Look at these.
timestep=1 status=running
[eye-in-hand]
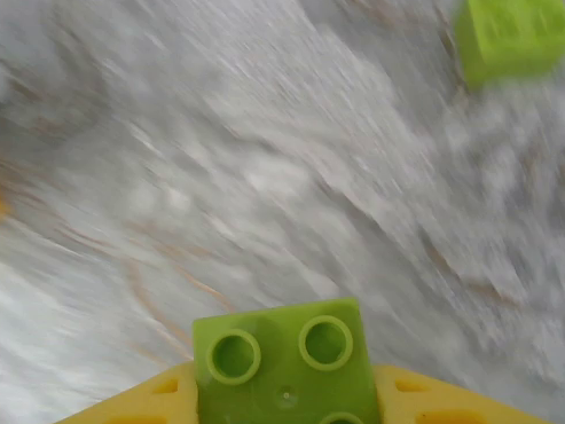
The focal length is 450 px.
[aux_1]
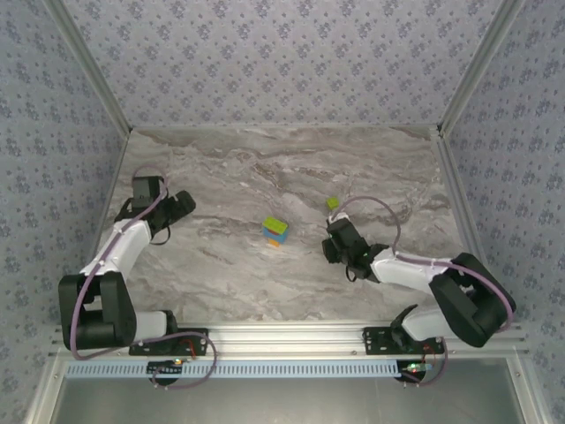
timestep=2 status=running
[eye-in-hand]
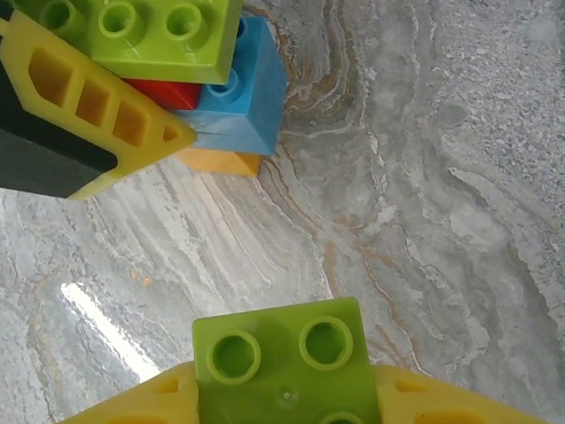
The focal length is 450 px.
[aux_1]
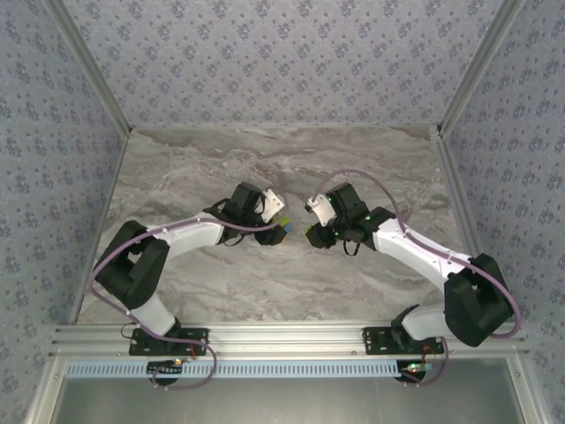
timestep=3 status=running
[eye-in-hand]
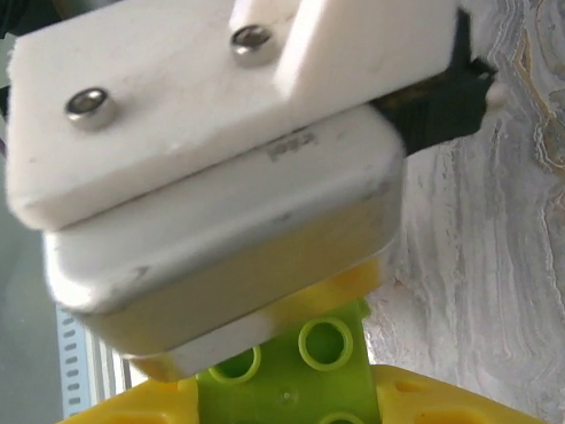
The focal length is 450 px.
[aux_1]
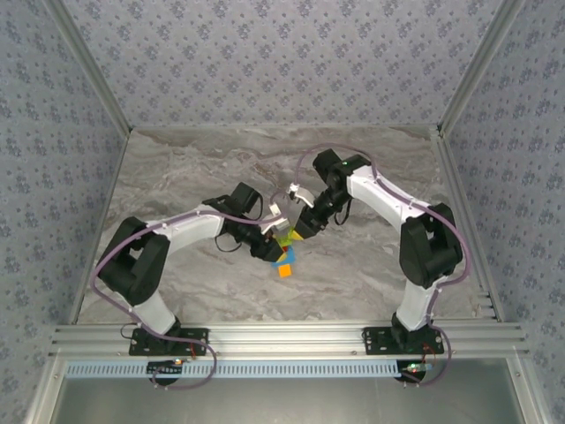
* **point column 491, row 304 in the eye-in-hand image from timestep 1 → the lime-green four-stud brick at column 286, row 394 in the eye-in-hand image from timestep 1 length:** 95 millimetres.
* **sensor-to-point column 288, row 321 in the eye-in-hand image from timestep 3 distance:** 60 millimetres.
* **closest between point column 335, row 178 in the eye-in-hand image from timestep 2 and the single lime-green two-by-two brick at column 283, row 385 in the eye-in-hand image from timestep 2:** The single lime-green two-by-two brick at column 283, row 385 in the eye-in-hand image from timestep 2.
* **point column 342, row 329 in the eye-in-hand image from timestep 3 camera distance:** 82 millimetres.
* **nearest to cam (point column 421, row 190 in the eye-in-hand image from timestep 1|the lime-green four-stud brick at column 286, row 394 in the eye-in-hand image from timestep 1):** The lime-green four-stud brick at column 286, row 394 in the eye-in-hand image from timestep 1.
